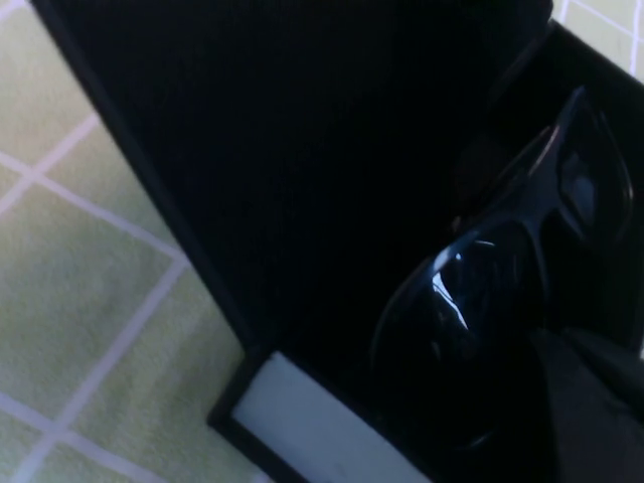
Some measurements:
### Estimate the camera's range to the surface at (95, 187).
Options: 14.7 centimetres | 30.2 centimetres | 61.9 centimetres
14.7 centimetres

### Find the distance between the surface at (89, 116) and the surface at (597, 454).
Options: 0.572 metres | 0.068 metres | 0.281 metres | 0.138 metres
0.138 metres

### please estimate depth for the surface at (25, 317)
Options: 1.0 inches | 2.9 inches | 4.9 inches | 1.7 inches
4.9 inches

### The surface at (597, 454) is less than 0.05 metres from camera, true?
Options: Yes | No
No

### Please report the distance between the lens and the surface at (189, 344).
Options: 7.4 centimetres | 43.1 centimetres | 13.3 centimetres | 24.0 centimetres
13.3 centimetres

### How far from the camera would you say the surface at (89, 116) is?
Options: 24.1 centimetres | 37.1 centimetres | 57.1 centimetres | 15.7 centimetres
15.7 centimetres

